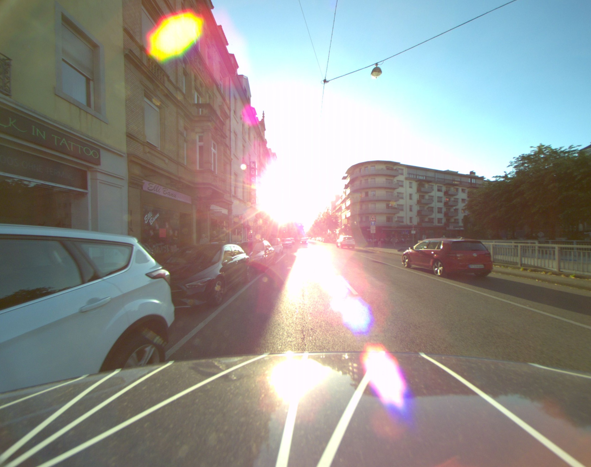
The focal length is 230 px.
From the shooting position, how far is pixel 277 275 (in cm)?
989

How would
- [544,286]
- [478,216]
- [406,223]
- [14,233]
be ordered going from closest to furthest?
[544,286] → [14,233] → [478,216] → [406,223]

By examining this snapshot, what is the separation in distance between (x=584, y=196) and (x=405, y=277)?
17324 mm

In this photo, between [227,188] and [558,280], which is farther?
[227,188]

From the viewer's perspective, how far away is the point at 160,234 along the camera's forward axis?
461 inches

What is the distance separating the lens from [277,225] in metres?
52.1

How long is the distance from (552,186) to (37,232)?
96.4 ft

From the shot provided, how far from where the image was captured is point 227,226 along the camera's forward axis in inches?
759

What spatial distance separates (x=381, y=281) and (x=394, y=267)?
4.40 metres

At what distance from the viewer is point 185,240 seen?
510 inches

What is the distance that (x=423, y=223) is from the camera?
171 ft

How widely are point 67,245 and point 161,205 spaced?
339 centimetres

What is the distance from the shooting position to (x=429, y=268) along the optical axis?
8.51m

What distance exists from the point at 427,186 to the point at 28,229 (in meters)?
63.9

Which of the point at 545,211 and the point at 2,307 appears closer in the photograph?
the point at 2,307

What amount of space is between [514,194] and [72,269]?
2690 centimetres

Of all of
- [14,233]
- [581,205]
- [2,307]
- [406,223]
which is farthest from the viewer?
[406,223]

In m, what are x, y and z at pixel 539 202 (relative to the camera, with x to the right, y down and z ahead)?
(19.53, -2.46, 17.00)

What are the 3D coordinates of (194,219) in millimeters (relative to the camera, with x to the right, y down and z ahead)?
(-5752, -795, 13337)

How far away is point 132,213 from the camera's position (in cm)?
880

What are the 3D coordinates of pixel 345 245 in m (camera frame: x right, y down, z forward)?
(6.60, 1.54, 28.93)

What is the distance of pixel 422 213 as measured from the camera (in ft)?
172

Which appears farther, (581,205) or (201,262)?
(581,205)
